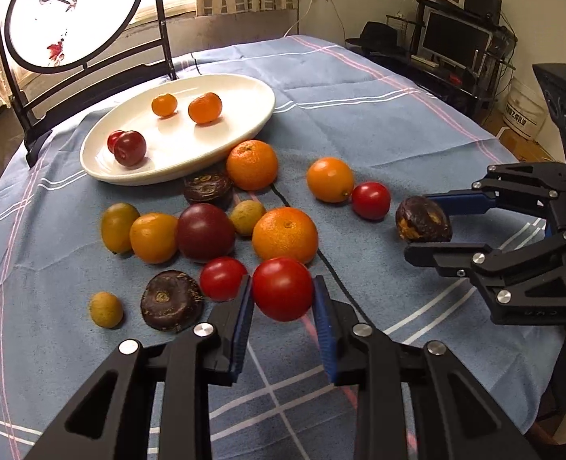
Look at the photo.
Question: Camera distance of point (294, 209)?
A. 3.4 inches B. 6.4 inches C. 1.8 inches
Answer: B

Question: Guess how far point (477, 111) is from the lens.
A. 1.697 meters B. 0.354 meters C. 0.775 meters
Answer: C

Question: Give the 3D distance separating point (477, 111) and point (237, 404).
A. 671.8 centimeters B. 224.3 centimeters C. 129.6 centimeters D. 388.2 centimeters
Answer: C

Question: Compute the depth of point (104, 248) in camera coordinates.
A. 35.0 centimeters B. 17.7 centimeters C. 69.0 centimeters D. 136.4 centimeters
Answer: B

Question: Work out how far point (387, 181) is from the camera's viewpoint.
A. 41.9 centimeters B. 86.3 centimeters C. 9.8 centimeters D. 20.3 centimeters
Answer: D

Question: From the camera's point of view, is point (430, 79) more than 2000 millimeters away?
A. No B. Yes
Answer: A

